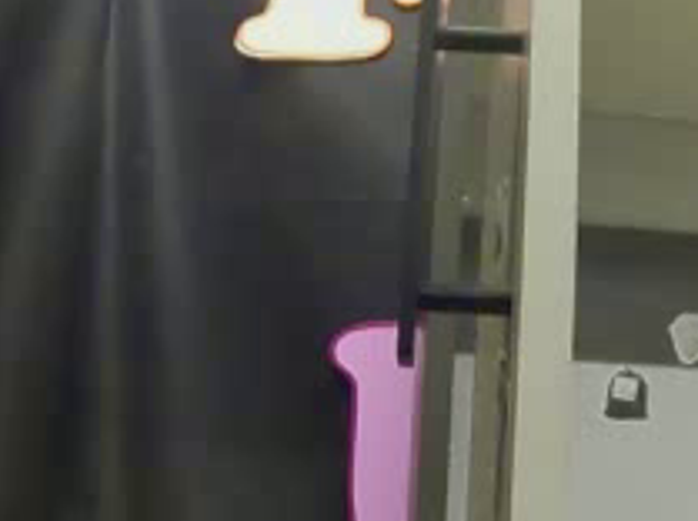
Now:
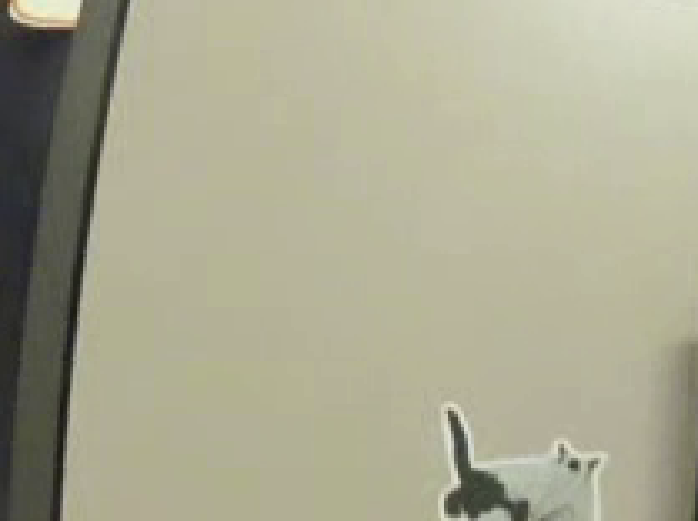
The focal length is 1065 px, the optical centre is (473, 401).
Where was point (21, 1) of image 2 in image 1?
[245, 35]
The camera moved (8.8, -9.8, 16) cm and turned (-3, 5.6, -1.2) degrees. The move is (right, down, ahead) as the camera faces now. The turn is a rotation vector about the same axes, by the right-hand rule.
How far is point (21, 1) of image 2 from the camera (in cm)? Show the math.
Same point in image 1: (245, 35)
Lens distortion: too large to triangulate
Estimated depth ≈ 88.7 cm
